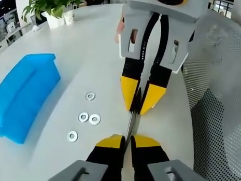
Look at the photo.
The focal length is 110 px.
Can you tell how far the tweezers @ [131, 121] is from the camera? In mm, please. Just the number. 138
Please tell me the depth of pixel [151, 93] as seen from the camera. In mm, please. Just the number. 122
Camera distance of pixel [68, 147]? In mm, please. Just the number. 115
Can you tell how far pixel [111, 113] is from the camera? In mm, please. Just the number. 148
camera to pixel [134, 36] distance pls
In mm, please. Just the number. 111
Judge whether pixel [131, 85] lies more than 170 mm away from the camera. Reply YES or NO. NO
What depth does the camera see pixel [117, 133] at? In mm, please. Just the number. 130
